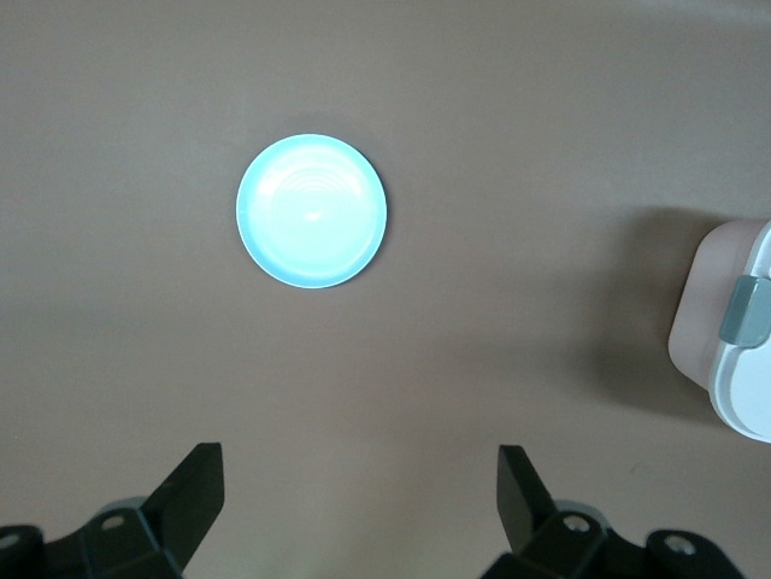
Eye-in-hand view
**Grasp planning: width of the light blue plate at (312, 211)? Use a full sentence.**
The width across the light blue plate at (312, 211) works out to 18.6 cm.

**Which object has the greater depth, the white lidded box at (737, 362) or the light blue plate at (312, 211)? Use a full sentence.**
Checking the white lidded box at (737, 362) against the light blue plate at (312, 211), the farther from the camera turns out to be the light blue plate.

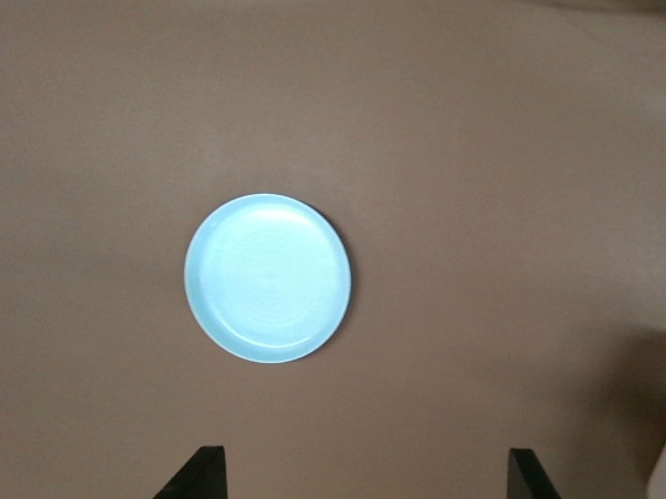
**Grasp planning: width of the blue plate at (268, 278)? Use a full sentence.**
The width across the blue plate at (268, 278) works out to 18.7 cm.

